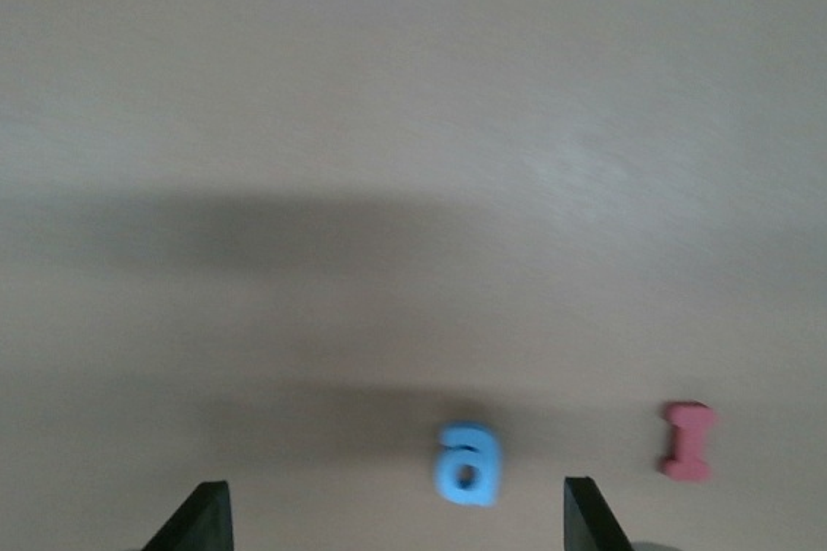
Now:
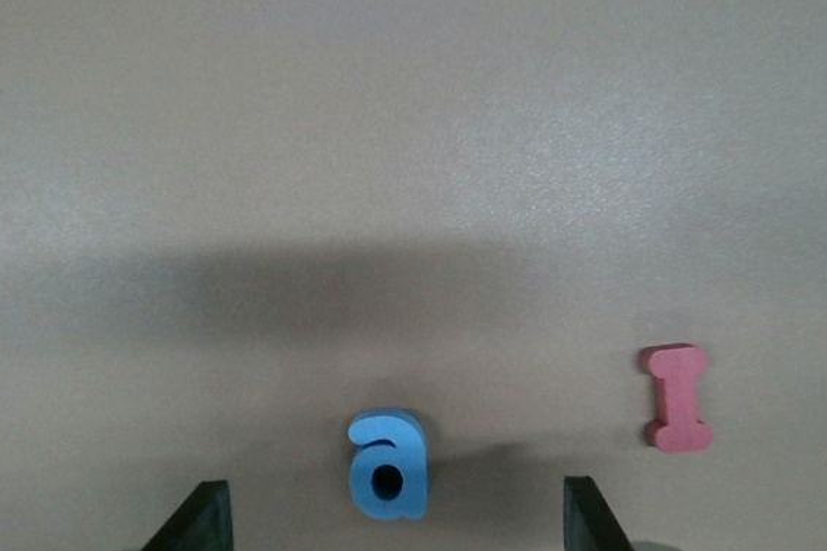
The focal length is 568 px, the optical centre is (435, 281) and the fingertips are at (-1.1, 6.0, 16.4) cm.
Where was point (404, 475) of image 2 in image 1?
[482, 473]
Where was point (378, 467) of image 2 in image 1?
[462, 465]
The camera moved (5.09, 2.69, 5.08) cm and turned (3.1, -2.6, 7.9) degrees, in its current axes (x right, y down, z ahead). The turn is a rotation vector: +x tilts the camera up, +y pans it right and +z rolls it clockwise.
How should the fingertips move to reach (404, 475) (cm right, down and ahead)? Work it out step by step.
In image 1: (482, 473)
Lens distortion: small
With the camera's turn undone = (482, 473) rotated by (-3.1, 2.6, -7.9) degrees = (538, 499)
Shift in x = 538 − 404 = 134 px
Pixels from centre = 538 − 435 = 103 px
Depth = (focal length × move right − pixels from centre × move ahead) / shift = (568 × 5.09 − 103 × 5.08) / 134 = (2891.12 − 523.24) / 134 = 2367.88 / 134 = 17.7 cm
Right of the camera = (x − centre x) × depth / focal length = (404 − 435) × 17.7 / 568 = -1.0 cm
Down from the camera = (y − centre y) × depth / focal length = (475 − 281) × 17.7 / 568 = 6.0 cm
From the fingertips = (right, down, depth) − fingertips = (-1.0, 6.0, 17.7) − (-1.1, 6.0, 16.4) = (0.1, 0.0, 1.3) cm
Between the fingers? maybe
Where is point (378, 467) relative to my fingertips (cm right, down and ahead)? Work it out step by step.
In image 1: (462, 465)
Lens distortion: small
With the camera's turn undone = (462, 465) rotated by (-3.1, 2.6, -7.9) degrees = (516, 493)
Shift in x = 516 − 378 = 138 px
Pixels from centre = 516 − 435 = 81 px
Depth = (focal length × move right − pixels from centre × move ahead) / shift = (568 × 5.09 − 81 × 5.08) / 138 = (2891.12 − 411.48) / 138 = 2479.64 / 138 = 18.0 cm
Right of the camera = (x − centre x) × depth / focal length = (378 − 435) × 18.0 / 568 = -1.8 cm
Down from the camera = (y − centre y) × depth / focal length = (467 − 281) × 18.0 / 568 = 5.9 cm
From the fingertips = (right, down, depth) − fingertips = (-1.8, 5.9, 18.0) − (-1.1, 6.0, 16.4) = (-0.7, -0.1, 1.6) cm
Between the fingers? no
